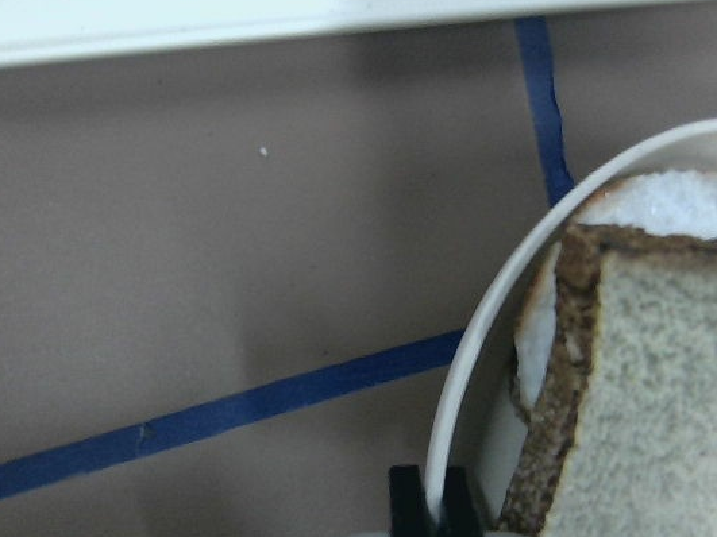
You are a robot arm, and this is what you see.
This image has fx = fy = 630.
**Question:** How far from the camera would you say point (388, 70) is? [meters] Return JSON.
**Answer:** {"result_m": 0.182}

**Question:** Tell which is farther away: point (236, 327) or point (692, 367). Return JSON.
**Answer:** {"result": "point (236, 327)"}

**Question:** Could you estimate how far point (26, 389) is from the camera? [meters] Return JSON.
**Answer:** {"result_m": 0.174}

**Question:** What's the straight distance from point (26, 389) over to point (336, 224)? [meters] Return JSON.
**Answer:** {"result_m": 0.097}

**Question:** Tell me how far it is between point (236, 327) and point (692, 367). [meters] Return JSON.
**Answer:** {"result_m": 0.120}

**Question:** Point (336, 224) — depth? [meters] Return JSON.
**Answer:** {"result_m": 0.183}

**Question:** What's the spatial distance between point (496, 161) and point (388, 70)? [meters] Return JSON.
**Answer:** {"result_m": 0.042}

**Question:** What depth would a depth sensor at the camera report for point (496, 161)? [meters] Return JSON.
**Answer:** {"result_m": 0.189}

